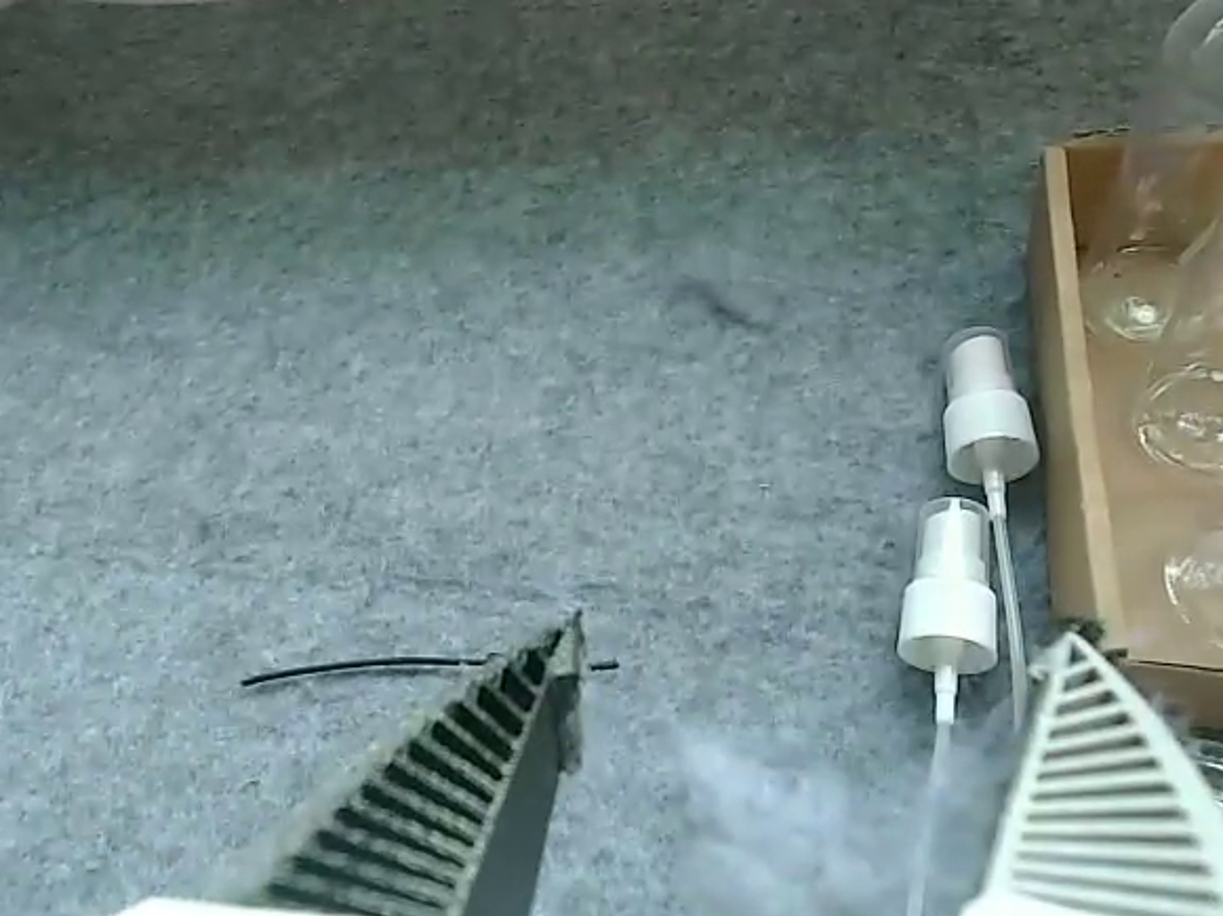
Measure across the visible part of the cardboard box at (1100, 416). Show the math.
Real size ≈ 14.6 cm
Endpoints: (1036, 202), (1191, 718)
Size in pixels = √((1191 − 1036)² + (718 − 202)²) = 539 px
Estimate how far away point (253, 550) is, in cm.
29.9
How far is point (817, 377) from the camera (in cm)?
29.1
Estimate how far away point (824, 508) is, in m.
0.27
